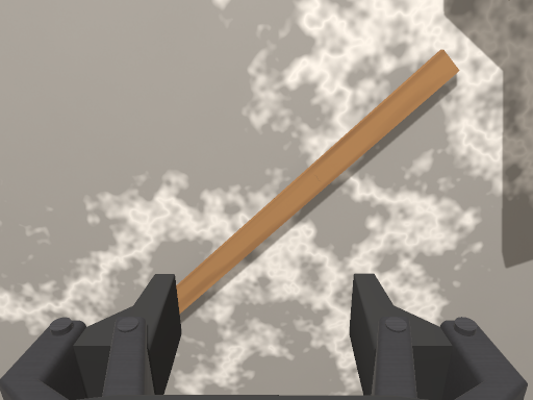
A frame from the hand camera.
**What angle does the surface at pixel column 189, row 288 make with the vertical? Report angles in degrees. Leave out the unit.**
90

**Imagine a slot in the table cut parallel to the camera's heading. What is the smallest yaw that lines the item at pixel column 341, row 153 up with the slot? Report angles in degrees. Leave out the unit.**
49

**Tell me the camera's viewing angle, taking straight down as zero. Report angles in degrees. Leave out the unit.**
20

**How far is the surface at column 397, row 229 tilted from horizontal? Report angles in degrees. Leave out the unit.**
0

